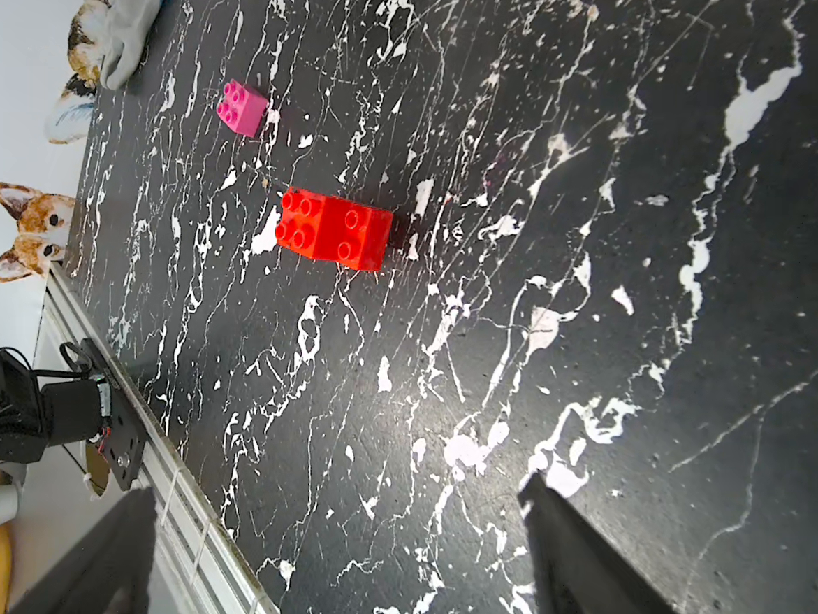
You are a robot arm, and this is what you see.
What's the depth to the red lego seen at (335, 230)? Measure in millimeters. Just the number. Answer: 251
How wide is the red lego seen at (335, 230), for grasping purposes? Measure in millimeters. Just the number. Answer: 31
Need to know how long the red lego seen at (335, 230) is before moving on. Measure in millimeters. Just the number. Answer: 59
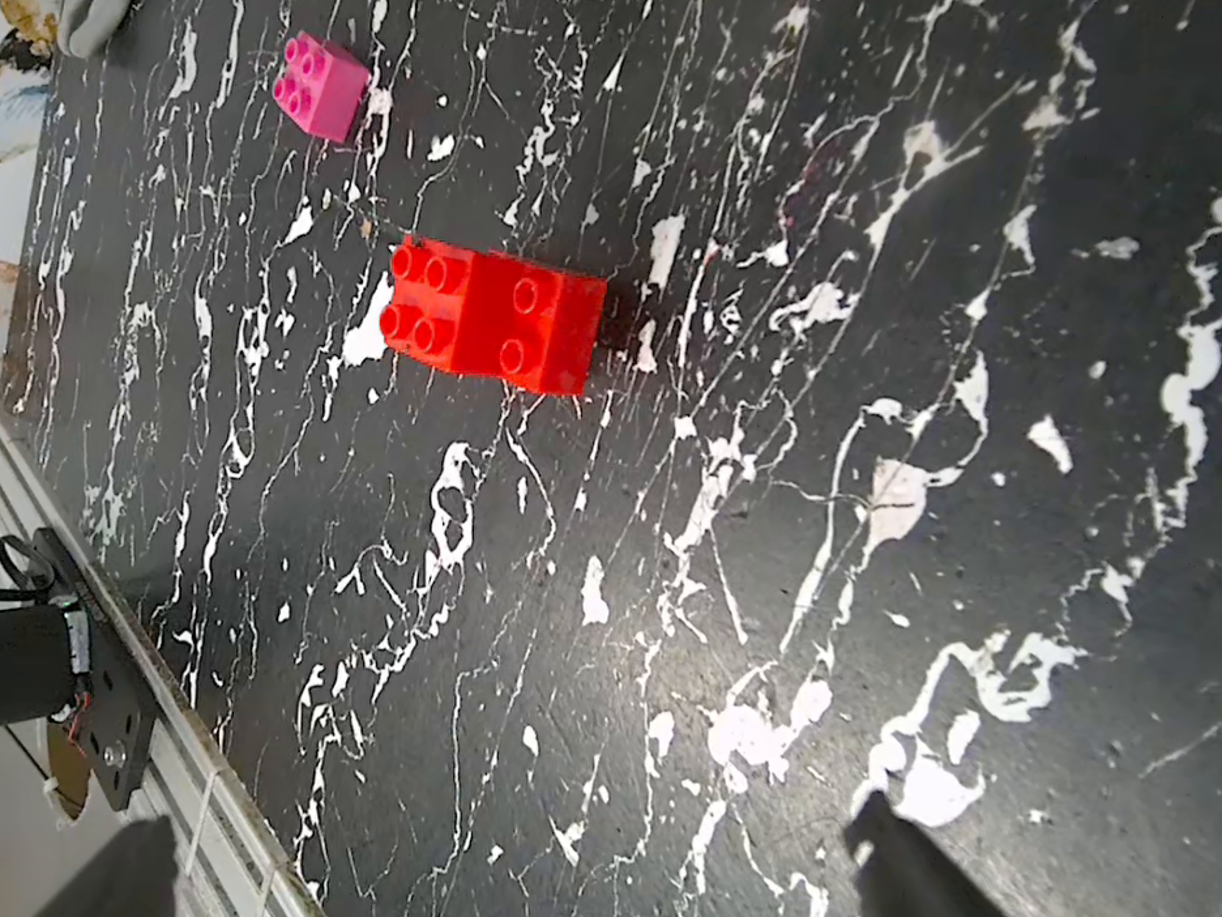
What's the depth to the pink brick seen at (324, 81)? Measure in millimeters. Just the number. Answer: 367
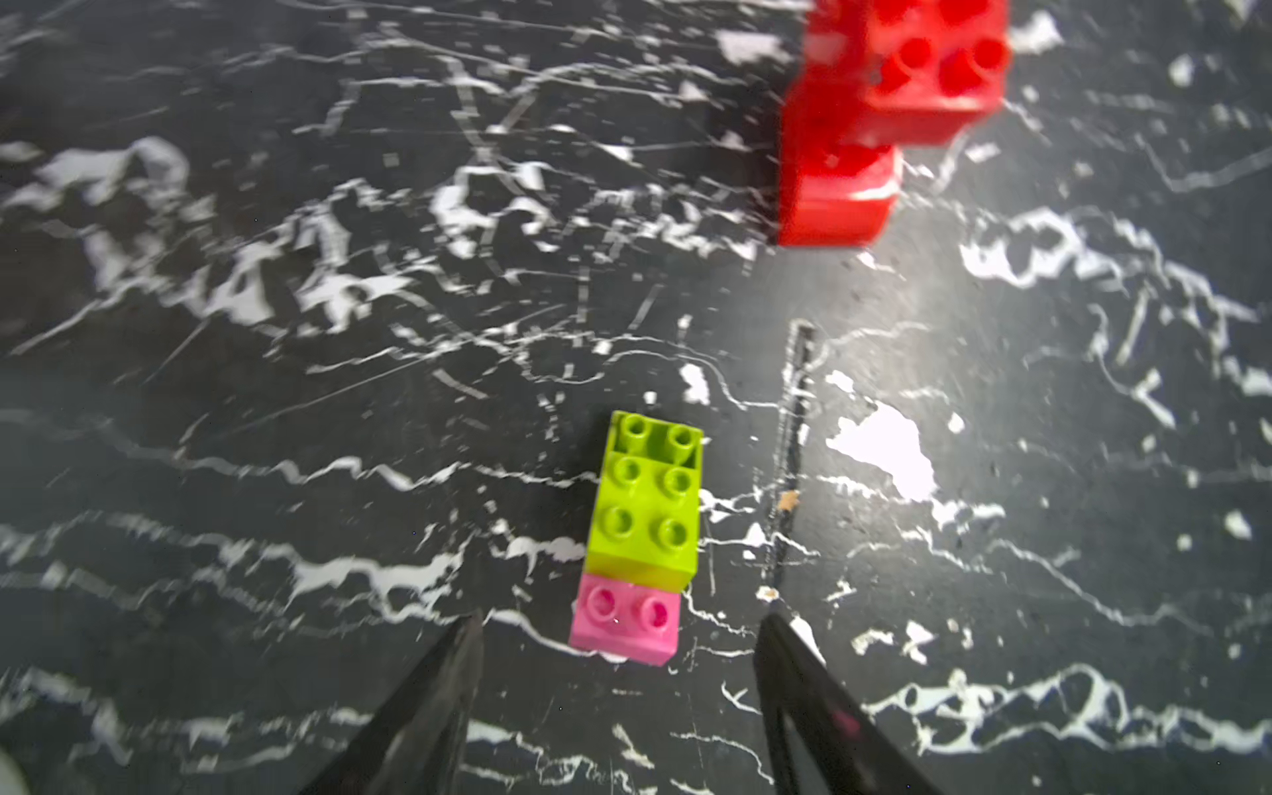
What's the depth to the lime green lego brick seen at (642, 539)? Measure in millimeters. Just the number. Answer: 126
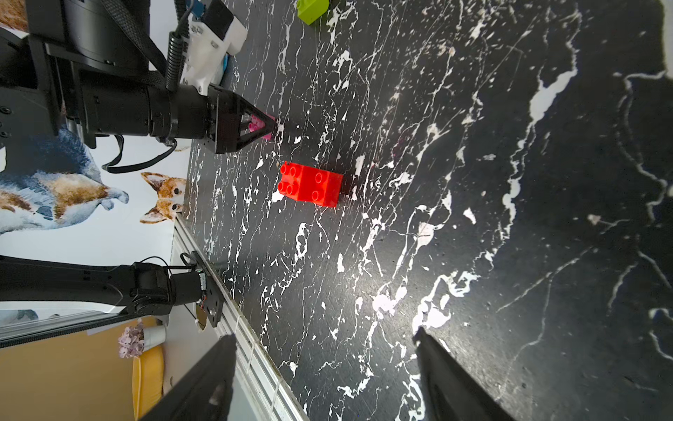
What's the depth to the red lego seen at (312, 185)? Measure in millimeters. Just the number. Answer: 229
